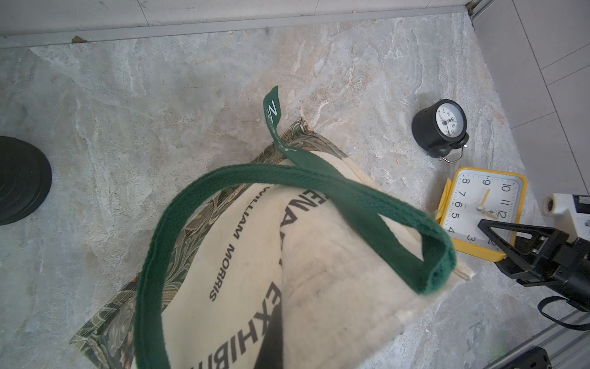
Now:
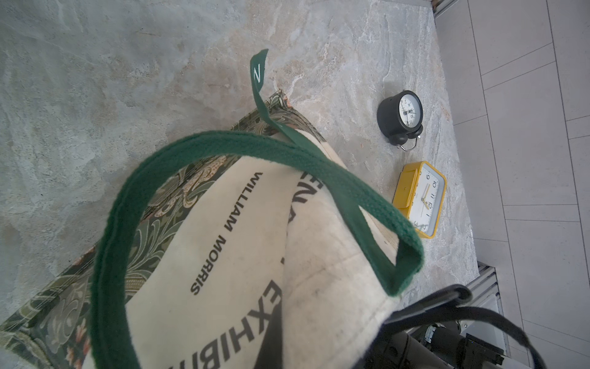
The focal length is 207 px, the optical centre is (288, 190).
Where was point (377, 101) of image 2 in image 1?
[410, 114]
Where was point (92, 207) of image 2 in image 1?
[148, 234]
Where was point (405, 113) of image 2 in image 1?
[444, 122]
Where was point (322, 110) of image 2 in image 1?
[350, 131]
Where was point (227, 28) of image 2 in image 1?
[257, 70]
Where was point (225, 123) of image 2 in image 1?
[256, 153]
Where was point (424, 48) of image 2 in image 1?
[462, 52]
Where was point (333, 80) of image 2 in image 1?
[360, 100]
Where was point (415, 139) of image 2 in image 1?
[460, 149]
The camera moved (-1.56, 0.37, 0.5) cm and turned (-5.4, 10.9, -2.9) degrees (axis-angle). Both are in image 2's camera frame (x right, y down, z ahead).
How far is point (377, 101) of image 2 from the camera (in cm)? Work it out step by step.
Match in image 1: (410, 114)
Lens distortion: small
Corrected for the turn = (410, 114) rotated by (5.4, -10.9, 2.9) degrees = (369, 104)
Parallax in x = 369 - 377 = -8 px, too small to triangulate
Depth by eye ≈ 45.5 cm
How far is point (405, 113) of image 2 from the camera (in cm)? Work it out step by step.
Match in image 1: (444, 122)
Lens distortion: small
Corrected for the turn = (444, 122) rotated by (5.4, -10.9, 2.9) degrees = (396, 115)
Parallax in x = 396 - 405 = -9 px, too small to triangulate
Depth by eye ≈ 42.8 cm
